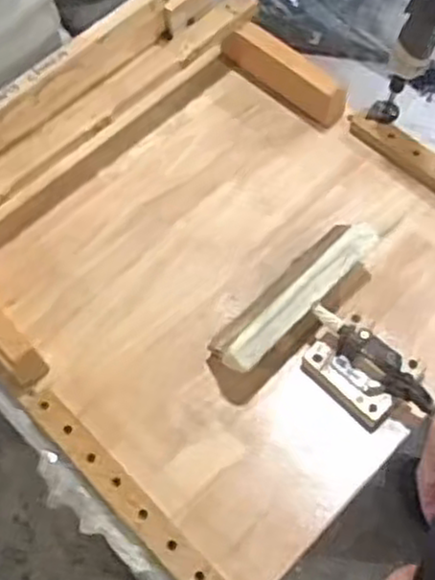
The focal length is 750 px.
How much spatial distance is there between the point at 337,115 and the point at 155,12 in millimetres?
277

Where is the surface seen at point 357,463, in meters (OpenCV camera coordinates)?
(0.144, 0.176, 0.767)

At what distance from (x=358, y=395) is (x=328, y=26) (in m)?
0.516

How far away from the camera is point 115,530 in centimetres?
75.5

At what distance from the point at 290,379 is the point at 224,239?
19.1 centimetres

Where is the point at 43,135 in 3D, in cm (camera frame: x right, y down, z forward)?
(-21.3, -19.0, 91.6)

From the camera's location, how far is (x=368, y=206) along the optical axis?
87.4cm

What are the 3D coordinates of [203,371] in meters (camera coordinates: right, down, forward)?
(-0.014, 0.087, 0.807)

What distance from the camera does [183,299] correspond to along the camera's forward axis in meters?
0.850

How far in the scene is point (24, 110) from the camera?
0.923 m

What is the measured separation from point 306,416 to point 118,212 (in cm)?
33.1

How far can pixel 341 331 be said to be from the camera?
768 millimetres

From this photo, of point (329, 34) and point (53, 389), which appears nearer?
point (53, 389)

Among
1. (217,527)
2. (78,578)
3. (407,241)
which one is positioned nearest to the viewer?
(217,527)

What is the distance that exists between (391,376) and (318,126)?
351mm

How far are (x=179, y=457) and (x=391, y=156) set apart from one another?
436 mm

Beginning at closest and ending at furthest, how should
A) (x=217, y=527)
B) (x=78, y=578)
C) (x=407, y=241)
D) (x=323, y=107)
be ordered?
(x=217, y=527)
(x=407, y=241)
(x=323, y=107)
(x=78, y=578)

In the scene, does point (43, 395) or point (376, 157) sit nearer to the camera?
point (43, 395)

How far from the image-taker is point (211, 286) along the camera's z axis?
85.3 centimetres

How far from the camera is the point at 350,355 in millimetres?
771

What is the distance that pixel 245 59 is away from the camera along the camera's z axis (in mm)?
948

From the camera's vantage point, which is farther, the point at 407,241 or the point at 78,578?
the point at 78,578

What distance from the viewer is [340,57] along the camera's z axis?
3.224 ft
